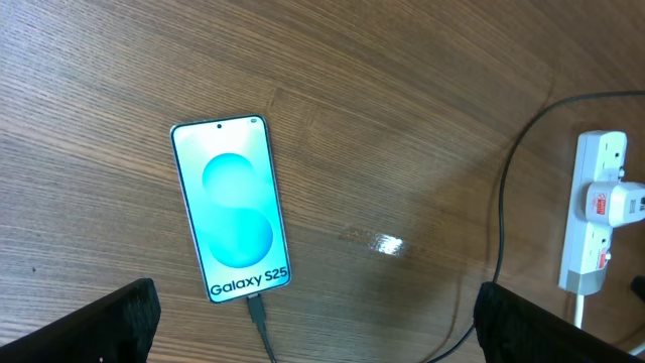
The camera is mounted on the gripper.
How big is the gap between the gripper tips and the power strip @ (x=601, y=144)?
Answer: 43.5 cm
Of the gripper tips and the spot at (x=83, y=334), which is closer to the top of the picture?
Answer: the gripper tips
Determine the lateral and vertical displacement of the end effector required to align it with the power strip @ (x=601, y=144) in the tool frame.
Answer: right 32.3 cm, down 5.3 cm
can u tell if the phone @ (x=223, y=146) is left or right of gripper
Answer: left
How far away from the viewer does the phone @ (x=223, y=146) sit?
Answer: 24.7 cm
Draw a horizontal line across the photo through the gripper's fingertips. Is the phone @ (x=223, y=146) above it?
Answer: yes
